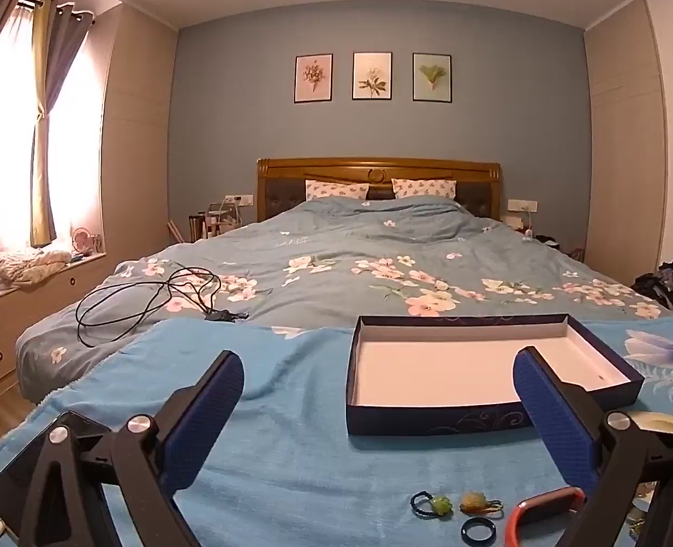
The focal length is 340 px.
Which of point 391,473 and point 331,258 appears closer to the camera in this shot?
point 391,473

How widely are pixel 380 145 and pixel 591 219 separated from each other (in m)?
1.840

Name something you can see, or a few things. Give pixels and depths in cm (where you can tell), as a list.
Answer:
- bed (374, 265)
- dark ring (478, 529)
- blue floral blanket (292, 429): 26.4 cm
- shallow dark box (483, 380): 32.1 cm
- orange wristband (531, 528)

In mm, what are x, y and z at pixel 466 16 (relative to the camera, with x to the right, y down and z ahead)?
(963, -2042, 1934)

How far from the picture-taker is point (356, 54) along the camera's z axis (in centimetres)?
217.4

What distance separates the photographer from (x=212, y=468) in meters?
0.213

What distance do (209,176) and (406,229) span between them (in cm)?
178.3

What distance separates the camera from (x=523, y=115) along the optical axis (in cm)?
208.4

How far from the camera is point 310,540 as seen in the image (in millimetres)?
158

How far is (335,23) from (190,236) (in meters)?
2.140

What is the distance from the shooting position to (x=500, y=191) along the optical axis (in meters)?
2.218

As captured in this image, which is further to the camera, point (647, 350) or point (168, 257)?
point (168, 257)

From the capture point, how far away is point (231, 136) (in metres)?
2.495

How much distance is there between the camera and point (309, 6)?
2.109m

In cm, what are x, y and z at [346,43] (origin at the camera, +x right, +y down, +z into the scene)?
(2.9, -176.3, 216.1)

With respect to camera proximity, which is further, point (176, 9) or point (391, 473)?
point (176, 9)

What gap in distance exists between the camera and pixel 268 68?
7.564 ft
